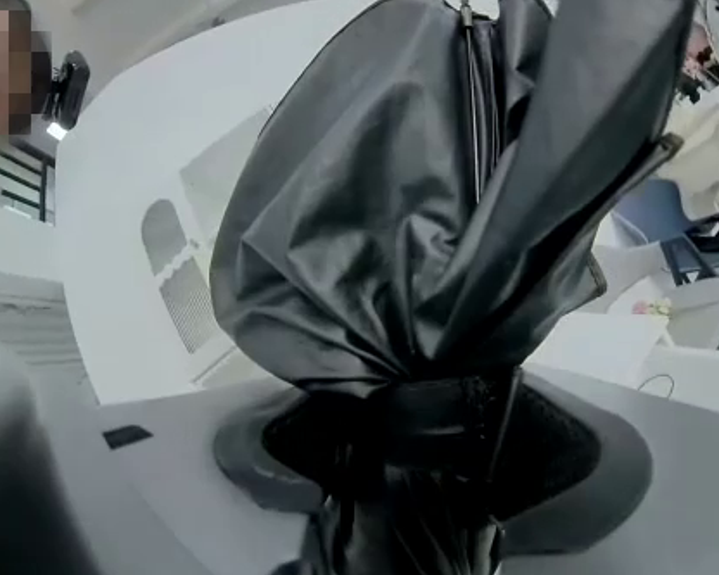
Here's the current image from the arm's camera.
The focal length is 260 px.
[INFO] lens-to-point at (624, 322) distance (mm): 367
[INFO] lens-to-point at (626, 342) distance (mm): 329
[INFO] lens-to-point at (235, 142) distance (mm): 880
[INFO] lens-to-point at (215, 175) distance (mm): 962
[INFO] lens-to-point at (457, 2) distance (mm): 951
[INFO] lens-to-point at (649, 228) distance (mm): 643
